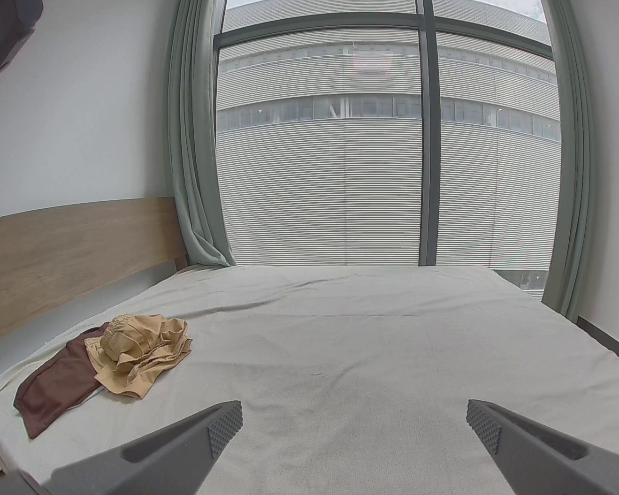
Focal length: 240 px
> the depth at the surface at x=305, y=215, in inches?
61.8 inches
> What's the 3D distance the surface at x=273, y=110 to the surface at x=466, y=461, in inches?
71.6 inches
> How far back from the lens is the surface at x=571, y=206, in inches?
39.1 inches
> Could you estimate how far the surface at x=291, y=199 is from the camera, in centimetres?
156.7 centimetres
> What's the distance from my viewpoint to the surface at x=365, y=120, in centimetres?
142.9 centimetres
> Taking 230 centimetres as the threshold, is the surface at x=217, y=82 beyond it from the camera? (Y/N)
N
